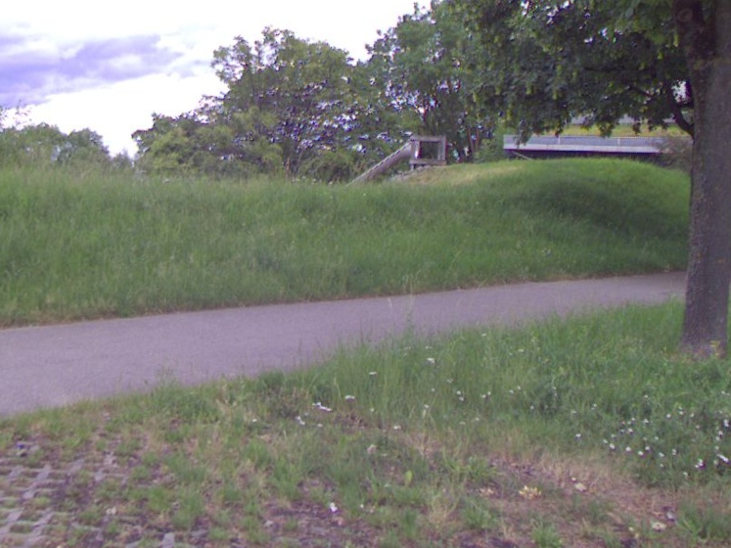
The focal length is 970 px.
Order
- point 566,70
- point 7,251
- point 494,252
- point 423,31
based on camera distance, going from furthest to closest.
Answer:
point 423,31
point 566,70
point 494,252
point 7,251

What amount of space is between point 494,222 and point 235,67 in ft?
166

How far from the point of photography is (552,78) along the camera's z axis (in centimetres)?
1845

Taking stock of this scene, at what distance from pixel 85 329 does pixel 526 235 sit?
1072 cm

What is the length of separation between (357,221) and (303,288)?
366 centimetres

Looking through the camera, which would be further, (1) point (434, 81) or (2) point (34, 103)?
(1) point (434, 81)

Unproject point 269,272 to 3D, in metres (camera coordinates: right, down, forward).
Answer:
(-1.14, -0.01, 11.56)

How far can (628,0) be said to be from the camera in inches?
331

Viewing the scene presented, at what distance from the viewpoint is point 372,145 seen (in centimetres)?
7062

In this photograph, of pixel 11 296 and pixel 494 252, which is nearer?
pixel 11 296

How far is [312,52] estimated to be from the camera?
6765 centimetres

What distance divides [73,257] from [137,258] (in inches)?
35.0

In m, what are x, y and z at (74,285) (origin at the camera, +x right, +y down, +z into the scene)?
(-2.88, 0.12, 9.40)

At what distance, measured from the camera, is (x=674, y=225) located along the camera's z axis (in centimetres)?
2362

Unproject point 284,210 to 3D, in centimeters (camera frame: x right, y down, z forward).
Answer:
(-121, -89, 1447)

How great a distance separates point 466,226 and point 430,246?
2475 mm

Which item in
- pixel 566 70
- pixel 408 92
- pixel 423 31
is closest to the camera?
pixel 566 70

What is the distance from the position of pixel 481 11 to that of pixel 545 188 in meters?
4.69

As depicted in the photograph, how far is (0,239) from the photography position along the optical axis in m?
9.66

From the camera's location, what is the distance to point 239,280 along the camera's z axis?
36.0ft

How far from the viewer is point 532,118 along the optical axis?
22.3 metres

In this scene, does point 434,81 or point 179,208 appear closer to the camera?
point 179,208

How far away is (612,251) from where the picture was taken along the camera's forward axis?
59.2ft
